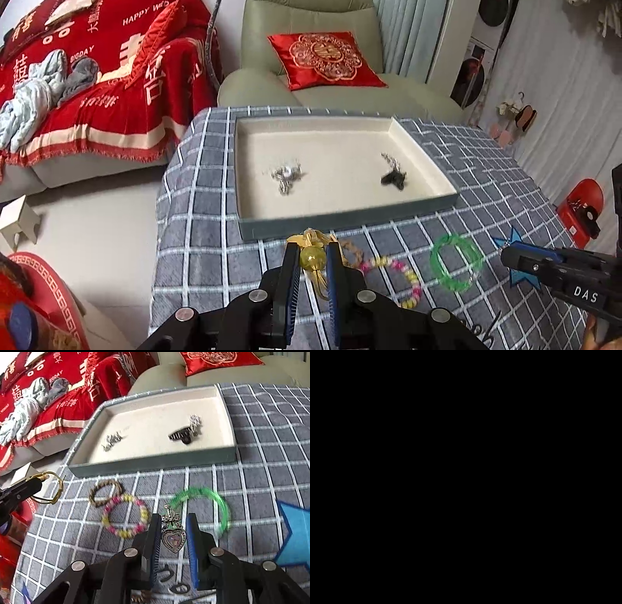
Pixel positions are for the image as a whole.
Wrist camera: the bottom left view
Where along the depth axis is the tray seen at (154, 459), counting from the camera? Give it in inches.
9.9
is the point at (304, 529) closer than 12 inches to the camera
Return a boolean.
true
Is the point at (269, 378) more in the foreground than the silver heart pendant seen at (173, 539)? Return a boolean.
false
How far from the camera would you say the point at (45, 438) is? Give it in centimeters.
112.2
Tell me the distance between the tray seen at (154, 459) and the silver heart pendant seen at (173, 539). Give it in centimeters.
15.0
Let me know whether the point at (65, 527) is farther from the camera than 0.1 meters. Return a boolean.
true
